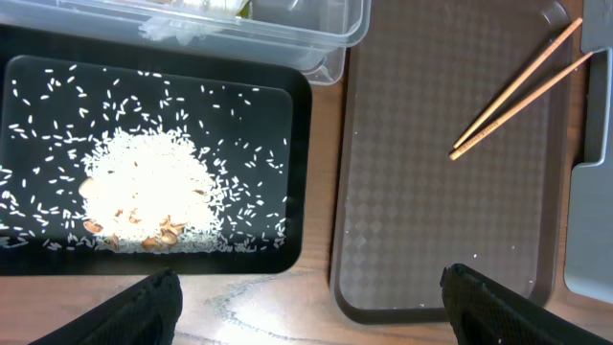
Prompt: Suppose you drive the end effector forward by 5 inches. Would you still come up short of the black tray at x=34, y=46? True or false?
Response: True.

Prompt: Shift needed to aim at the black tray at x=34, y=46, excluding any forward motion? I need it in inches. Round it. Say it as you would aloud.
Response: Left: nine inches and up: two inches.

